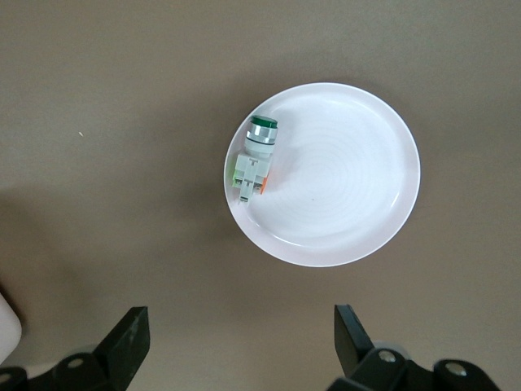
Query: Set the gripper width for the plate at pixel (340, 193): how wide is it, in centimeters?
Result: It measures about 18.3 centimeters.
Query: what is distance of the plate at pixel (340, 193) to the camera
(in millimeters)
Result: Roughly 318 millimeters.
